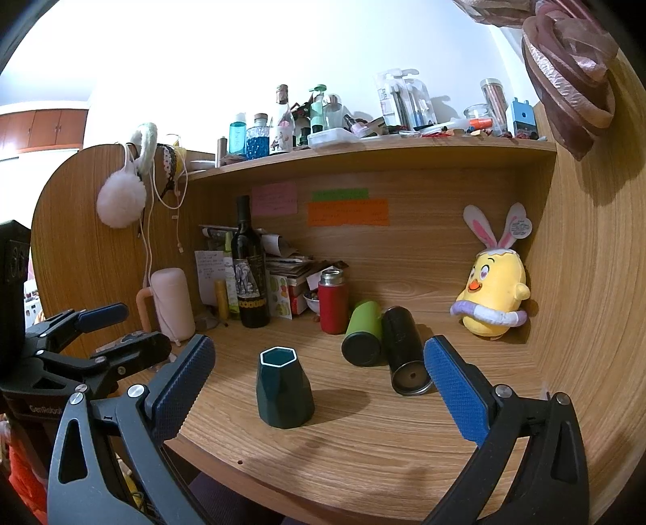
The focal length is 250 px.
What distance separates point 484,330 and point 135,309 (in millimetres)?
719

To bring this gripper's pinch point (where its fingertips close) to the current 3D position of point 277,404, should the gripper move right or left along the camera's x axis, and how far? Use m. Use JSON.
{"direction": "left", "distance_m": 0.048}

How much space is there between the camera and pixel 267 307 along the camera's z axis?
22.24 inches

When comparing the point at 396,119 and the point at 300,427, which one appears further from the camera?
the point at 396,119

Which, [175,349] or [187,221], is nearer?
[175,349]

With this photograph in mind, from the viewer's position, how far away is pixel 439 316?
543 mm

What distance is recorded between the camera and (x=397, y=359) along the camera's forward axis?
31.8 centimetres

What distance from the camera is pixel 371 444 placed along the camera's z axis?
228 millimetres

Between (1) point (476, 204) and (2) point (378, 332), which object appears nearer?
(2) point (378, 332)

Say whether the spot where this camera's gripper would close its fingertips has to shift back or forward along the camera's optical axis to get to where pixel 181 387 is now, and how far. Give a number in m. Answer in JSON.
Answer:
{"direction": "back", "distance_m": 0.055}

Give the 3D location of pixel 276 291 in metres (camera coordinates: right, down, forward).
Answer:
(-0.101, 0.056, 0.594)

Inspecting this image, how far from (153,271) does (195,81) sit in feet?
2.717

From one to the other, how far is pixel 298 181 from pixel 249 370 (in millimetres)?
476

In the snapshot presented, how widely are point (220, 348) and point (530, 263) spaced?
25.74 inches

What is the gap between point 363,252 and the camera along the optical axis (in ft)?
2.004

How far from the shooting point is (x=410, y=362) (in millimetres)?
293

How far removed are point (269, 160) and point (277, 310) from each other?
35.7 centimetres

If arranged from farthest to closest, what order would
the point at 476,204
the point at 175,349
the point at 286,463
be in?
1. the point at 476,204
2. the point at 175,349
3. the point at 286,463

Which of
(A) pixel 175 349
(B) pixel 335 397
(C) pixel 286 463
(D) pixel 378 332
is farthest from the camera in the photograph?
(A) pixel 175 349

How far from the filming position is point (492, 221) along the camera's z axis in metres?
0.465

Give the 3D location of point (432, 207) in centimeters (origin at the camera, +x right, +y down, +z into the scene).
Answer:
(26.2, -13.9, 52.0)

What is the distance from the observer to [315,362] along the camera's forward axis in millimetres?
411

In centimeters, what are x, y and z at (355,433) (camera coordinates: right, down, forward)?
(4.4, 19.7, 24.9)

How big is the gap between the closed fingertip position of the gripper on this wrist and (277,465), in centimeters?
19.5

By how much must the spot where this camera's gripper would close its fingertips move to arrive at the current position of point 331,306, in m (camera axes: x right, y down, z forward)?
(0.026, 0.039, 0.366)

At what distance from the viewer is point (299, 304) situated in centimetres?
60.0

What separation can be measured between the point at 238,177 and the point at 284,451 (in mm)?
544
